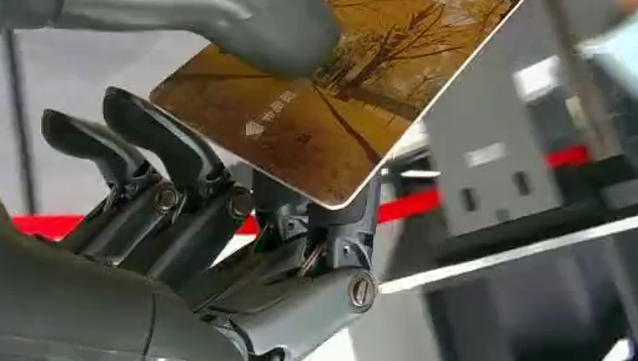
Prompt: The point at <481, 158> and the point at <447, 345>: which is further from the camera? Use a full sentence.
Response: Between the point at <481, 158> and the point at <447, 345>, the one lying at greater depth is the point at <447, 345>.

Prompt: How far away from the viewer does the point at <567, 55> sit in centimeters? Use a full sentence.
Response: The depth at the point at <567, 55> is 129.8 cm.

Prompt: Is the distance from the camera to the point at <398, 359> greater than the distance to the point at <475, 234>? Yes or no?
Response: yes

